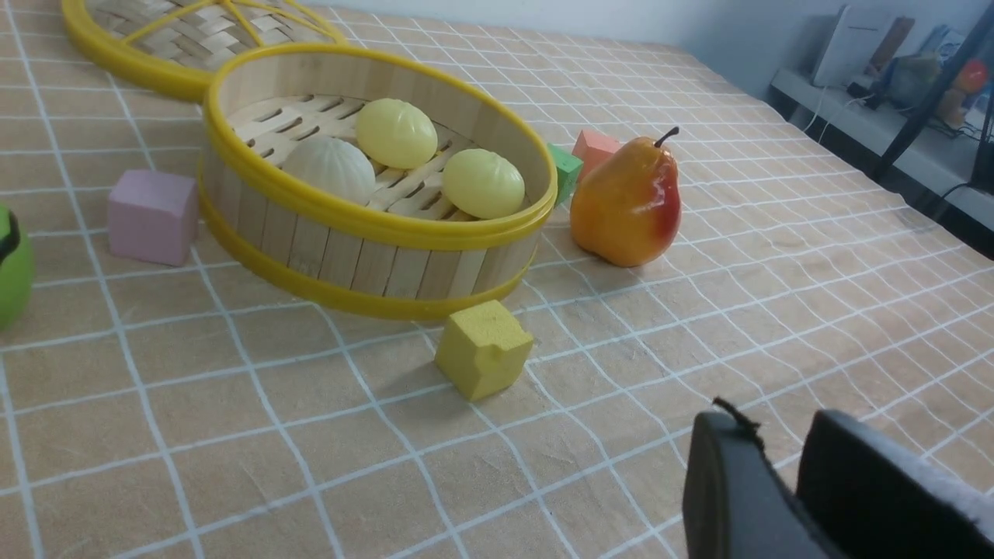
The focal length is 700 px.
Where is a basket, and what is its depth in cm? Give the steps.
Position in the image: (398, 258)
Endpoints: (207, 137), (539, 232)
Size in the image = √((539 - 207)² + (232 - 137)²) = 345 px
Real size ≈ 19.1 cm
Depth = focal length · real size / size in the image = 700 · 19.1 / 345 = 38.8 cm
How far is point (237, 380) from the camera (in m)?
0.329
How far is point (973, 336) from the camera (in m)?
0.654
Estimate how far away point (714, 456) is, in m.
0.100
